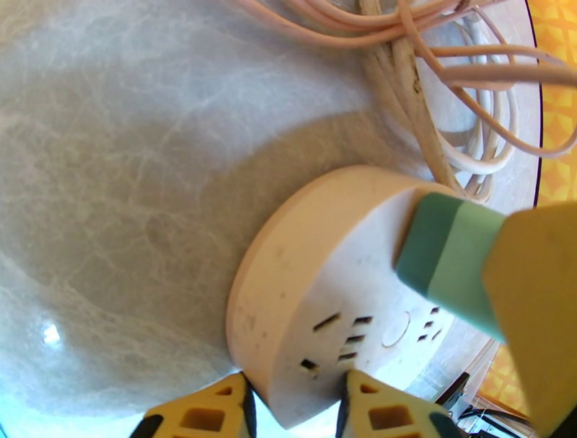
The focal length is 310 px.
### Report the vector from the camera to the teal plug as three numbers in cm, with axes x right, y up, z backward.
(3.8, 0.0, -6.4)

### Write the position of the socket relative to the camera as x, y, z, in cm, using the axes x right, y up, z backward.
(0.7, -1.7, -6.8)

